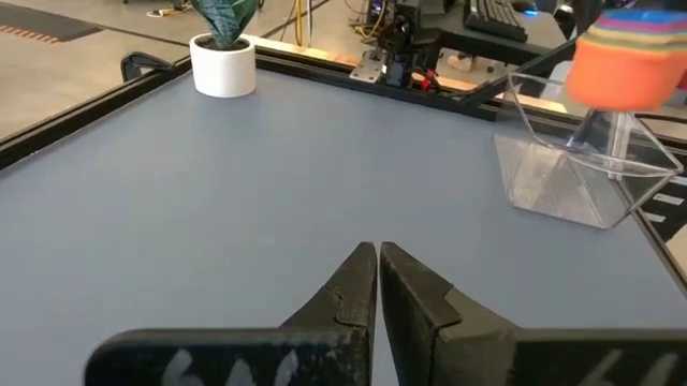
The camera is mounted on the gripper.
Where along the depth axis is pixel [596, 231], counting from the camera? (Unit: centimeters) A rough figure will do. 42 cm from the camera.
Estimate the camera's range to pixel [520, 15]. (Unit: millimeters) That's 1079 mm.
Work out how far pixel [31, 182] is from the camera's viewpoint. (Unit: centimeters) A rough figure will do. It's about 35 cm away.
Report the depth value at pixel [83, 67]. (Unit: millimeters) About 2372 mm from the camera.
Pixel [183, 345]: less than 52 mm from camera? yes
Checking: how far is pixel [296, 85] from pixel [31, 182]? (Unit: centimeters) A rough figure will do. 40 cm
